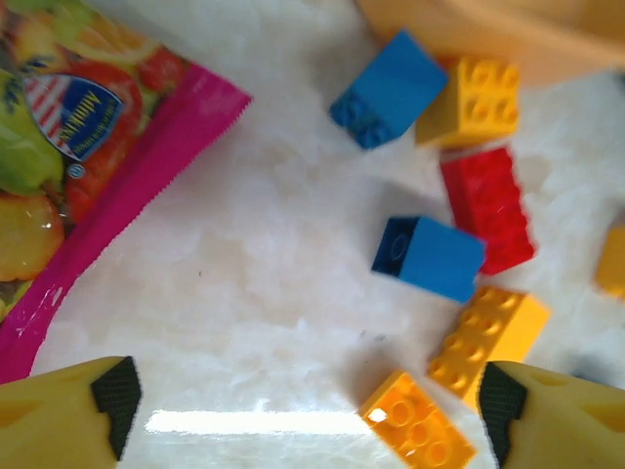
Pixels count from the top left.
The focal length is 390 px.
[request] Which one, the shield-shaped badge or the red brick at [485, 207], is not the leftmost of the two?
[a] the red brick
[b] the shield-shaped badge
[reply] [a]
[request] A hand sweeping in sideways from the left side of the frame would come level with which one first, the red brick at [485, 207] or the shield-shaped badge?
[a] the red brick
[b] the shield-shaped badge
[reply] [b]
[request] If the camera rolled a half turn around its lens axis, which side of the image would the fruit-printed snack bag at [68, 187] be on, left or right?
[a] right
[b] left
[reply] [a]
[request] Would a small rightward shift of the gripper, as seen by the wrist camera, take it toward or away from the blue brick at [430, 256]?
[a] toward
[b] away from
[reply] [a]
[request] If the hand sits mid-frame, which side of it, left or right, has less room to spare because of the fruit-printed snack bag at [68, 187]?
[a] right
[b] left
[reply] [b]
